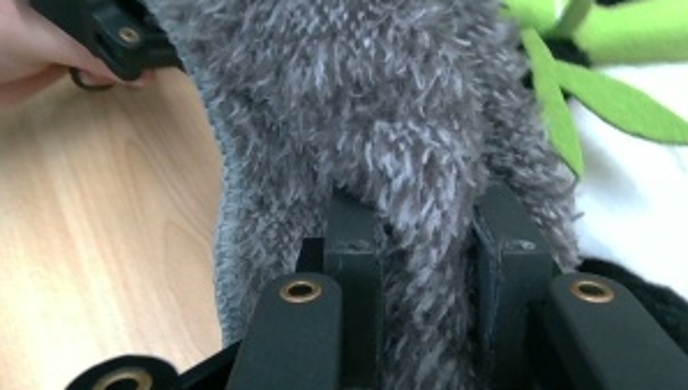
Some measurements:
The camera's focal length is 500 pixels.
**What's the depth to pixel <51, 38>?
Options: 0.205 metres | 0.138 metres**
0.205 metres

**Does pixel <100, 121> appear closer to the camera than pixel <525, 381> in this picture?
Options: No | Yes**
No

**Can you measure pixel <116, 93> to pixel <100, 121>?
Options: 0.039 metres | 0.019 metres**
0.019 metres

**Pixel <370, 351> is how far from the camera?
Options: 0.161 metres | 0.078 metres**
0.078 metres

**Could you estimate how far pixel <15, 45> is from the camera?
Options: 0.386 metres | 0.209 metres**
0.209 metres

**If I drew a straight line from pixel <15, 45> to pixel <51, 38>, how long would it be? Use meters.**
0.017 metres

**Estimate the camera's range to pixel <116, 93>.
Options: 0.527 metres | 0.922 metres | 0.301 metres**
0.301 metres

